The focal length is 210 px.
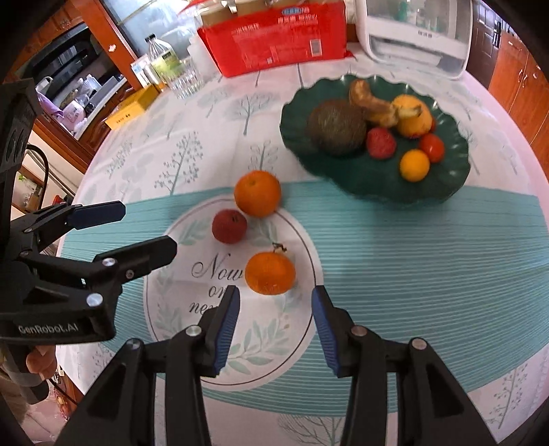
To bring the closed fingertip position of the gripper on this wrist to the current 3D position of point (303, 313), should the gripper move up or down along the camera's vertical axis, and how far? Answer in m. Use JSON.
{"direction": "down", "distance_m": 0.029}

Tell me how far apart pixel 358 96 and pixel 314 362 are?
0.29 metres

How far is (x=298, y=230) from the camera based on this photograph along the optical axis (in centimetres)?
19.8

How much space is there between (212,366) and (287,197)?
177mm

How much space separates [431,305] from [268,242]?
0.551ft

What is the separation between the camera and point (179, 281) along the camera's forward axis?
0.678 feet

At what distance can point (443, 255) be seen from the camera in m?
0.15

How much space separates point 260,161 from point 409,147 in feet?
0.59

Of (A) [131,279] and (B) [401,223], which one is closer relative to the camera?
(A) [131,279]

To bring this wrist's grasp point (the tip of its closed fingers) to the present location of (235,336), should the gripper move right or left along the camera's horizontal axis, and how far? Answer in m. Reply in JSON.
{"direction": "left", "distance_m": 0.038}

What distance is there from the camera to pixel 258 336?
6.67 inches

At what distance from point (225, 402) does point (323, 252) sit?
0.17 metres

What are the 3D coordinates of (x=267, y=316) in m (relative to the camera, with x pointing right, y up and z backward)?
(-0.007, -0.071, -0.175)

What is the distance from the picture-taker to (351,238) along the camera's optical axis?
18.3 centimetres

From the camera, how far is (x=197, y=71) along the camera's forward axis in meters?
0.36

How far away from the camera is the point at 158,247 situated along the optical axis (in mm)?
109

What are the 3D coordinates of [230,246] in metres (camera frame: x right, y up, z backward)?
(-0.045, -0.011, -0.208)

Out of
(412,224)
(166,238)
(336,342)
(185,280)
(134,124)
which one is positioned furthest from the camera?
(134,124)

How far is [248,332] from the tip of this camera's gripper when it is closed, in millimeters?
71

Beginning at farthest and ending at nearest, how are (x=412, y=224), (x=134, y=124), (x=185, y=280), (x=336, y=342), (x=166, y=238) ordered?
(x=134, y=124)
(x=185, y=280)
(x=412, y=224)
(x=166, y=238)
(x=336, y=342)

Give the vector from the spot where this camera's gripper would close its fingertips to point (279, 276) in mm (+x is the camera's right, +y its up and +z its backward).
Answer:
(2, 7, -23)

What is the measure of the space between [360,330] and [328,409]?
0.12 metres

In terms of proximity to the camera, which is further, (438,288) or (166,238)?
(438,288)

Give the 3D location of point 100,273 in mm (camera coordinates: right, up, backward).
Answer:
(-78, -17, -68)

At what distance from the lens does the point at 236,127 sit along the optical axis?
280 millimetres

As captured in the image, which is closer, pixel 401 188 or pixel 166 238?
pixel 166 238

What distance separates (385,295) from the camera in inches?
6.18
